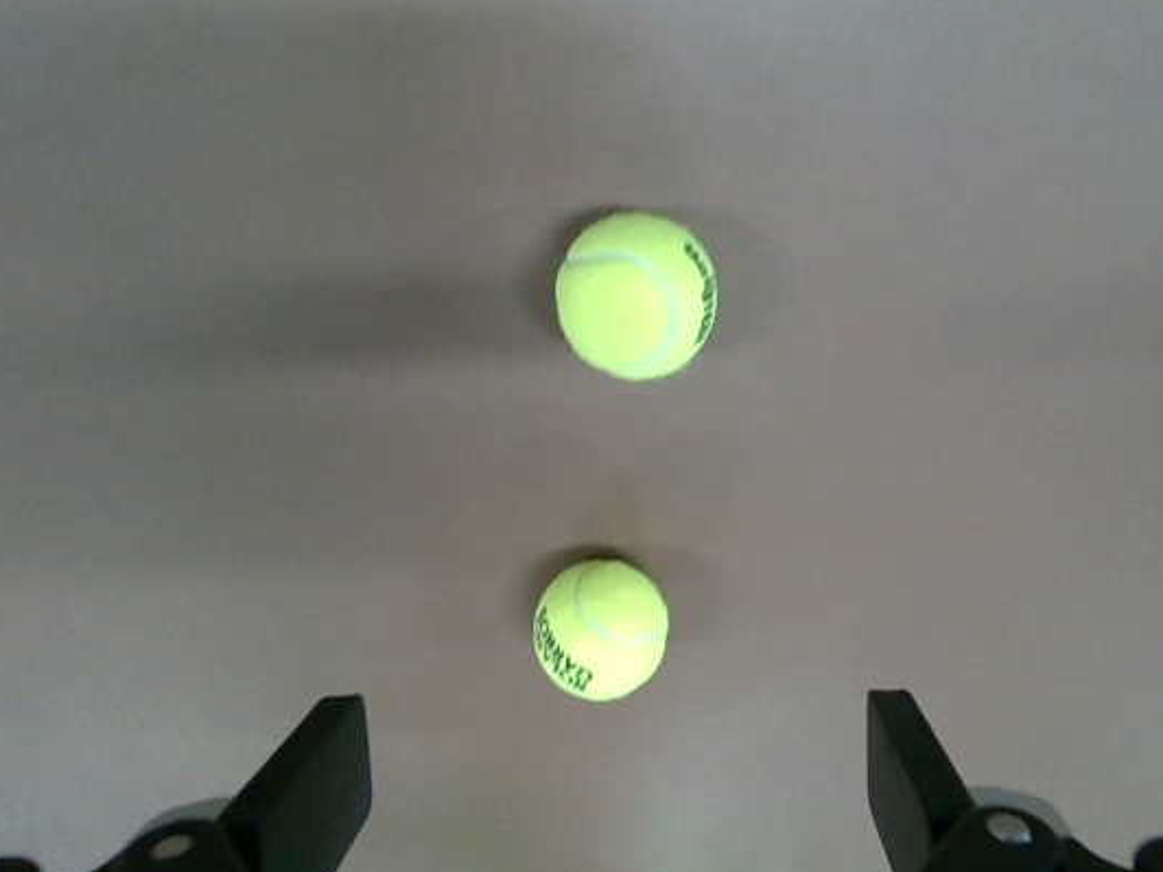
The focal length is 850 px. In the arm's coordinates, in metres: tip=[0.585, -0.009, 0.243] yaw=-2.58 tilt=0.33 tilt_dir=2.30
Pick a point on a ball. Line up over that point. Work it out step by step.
Ball: at (637, 280)
Where the gripper would land: (611, 347)
Gap right in the image ~ 0.011 m
Gap up in the image ~ 0.026 m
Image right, in the arm's axes = (cos(yaw), sin(yaw)) = (cos(-2.58), sin(-2.58)) = (-0.846, -0.533)
Image up, in the arm's axes = (-sin(yaw), cos(yaw)) = (0.533, -0.846)
Move = gap right * image right + gap up * image up = 0.011 * (-0.846, -0.533) + 0.026 * (0.533, -0.846) = (0.005, -0.028) m
New position = tip + move = (0.585, -0.009) + (0.005, -0.028) = (0.590, -0.037) m
Distance to move = sqrt(0.005**2 + (-0.028)**2) = 0.028 m
Lined up already (within 0.02 m)? 0.028 >= 0.02, so no
